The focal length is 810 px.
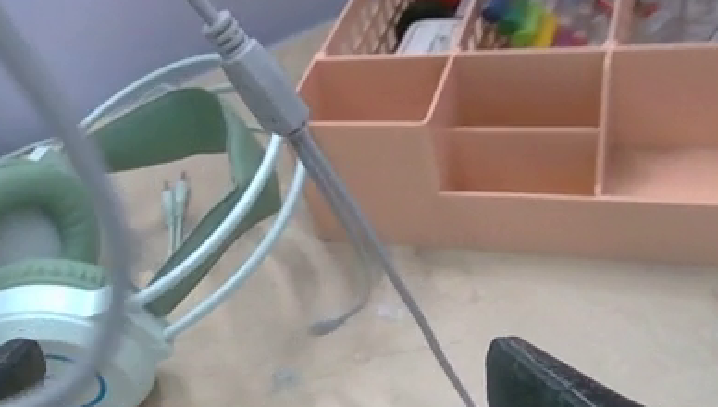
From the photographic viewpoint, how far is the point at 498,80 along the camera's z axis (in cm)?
45.3

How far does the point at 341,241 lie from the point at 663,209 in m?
0.18

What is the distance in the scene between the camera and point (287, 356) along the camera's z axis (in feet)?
1.42

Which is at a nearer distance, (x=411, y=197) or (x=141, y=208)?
(x=411, y=197)

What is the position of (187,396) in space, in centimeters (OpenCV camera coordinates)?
(-9.3, 10.5, 42.3)

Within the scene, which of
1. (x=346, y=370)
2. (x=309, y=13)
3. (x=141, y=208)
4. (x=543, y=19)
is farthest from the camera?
(x=309, y=13)

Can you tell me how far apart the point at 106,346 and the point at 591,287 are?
0.809 ft

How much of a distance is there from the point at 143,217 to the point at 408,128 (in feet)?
0.74

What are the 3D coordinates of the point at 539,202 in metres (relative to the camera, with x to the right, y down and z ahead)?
(0.091, 0.000, 0.425)

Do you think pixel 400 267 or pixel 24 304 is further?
pixel 400 267

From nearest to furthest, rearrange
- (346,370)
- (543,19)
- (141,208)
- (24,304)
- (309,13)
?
(24,304) < (346,370) < (543,19) < (141,208) < (309,13)

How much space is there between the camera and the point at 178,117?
0.47 meters

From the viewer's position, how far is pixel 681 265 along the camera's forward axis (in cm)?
42.6

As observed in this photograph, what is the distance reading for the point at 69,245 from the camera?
0.47m

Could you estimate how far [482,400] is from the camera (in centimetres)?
38.7

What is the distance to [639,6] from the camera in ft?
1.93

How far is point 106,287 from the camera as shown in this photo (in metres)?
0.37

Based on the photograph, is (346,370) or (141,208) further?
(141,208)

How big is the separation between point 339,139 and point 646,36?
24.1 centimetres

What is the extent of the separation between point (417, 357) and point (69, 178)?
0.23 m

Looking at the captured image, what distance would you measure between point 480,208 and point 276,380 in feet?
0.47

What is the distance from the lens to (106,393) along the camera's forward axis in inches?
15.38

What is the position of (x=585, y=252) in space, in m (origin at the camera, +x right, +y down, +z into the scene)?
(0.118, 0.027, 0.440)
